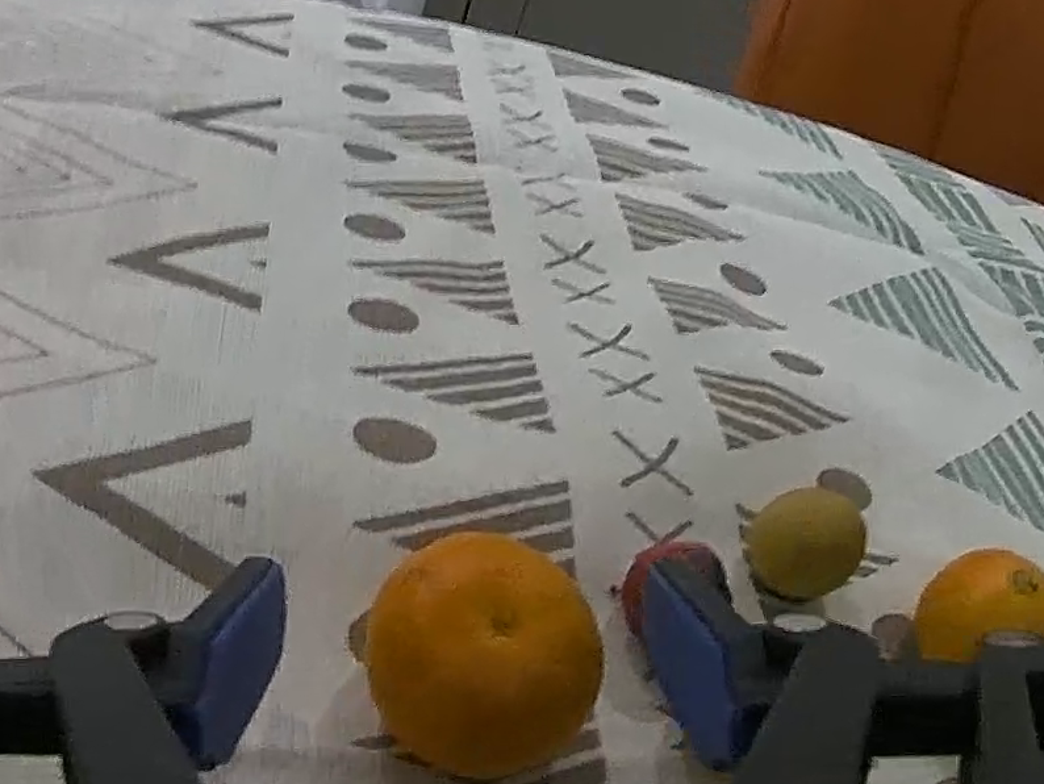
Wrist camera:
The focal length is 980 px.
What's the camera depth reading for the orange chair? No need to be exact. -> Around 721 mm
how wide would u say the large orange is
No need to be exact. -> Around 40 mm
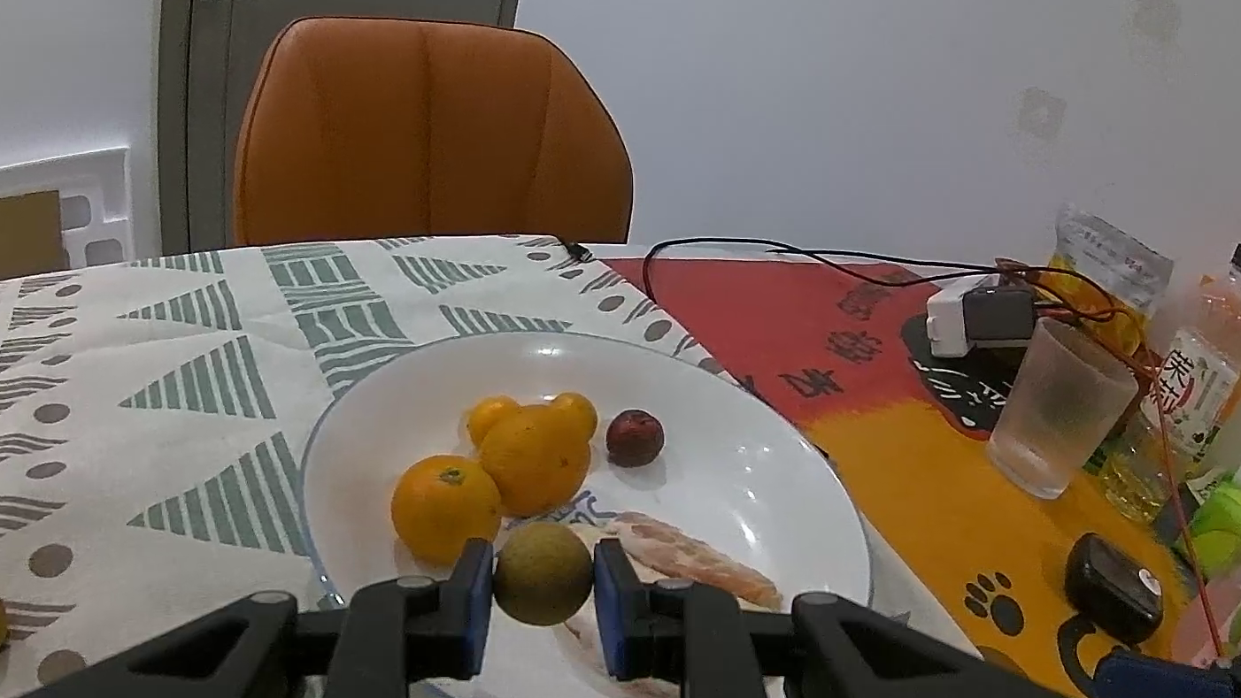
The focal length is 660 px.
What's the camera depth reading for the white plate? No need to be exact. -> Around 270 mm
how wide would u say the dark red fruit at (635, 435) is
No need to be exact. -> Around 26 mm
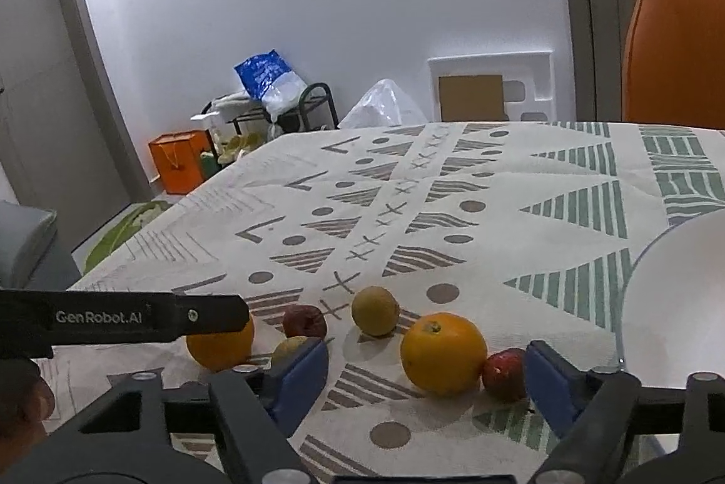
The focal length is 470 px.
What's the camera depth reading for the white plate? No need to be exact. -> Around 208 mm
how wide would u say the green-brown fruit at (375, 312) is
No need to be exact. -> Around 26 mm
